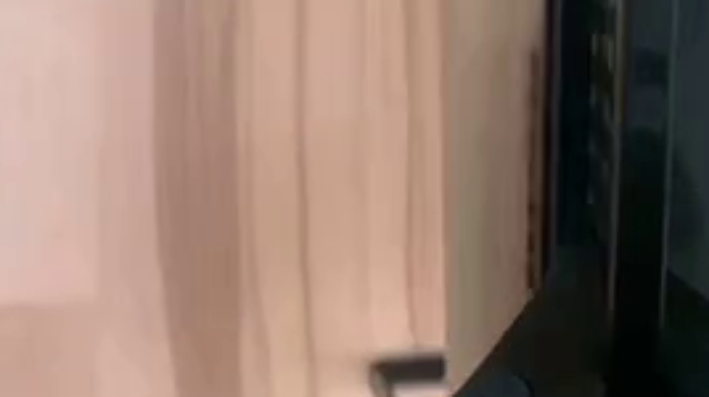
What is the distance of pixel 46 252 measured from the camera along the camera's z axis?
1.047 ft

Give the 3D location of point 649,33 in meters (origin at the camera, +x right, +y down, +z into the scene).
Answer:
(0.028, -0.016, 0.078)

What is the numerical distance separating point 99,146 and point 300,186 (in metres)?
0.069

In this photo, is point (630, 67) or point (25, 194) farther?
point (25, 194)

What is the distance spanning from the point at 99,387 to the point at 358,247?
0.100 m

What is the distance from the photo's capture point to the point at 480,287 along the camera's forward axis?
0.628ft

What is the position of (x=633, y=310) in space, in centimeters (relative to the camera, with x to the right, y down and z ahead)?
(2.7, 1.1, 8.1)

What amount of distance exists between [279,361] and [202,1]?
5.26 inches

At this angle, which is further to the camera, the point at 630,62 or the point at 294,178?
the point at 294,178

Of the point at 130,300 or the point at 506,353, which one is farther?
the point at 130,300

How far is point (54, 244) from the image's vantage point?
31.9 cm

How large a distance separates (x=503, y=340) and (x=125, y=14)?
268 mm

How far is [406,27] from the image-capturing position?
33.1 cm

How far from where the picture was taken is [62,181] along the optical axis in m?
0.318

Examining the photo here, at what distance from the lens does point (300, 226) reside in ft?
1.081

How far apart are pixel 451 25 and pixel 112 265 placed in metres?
0.178

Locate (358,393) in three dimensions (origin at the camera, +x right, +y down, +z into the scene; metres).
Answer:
(0.003, 0.073, 0.335)

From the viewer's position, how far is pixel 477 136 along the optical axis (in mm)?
190

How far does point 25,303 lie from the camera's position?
0.319 metres

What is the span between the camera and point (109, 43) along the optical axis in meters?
0.318

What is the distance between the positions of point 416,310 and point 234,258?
0.071 m
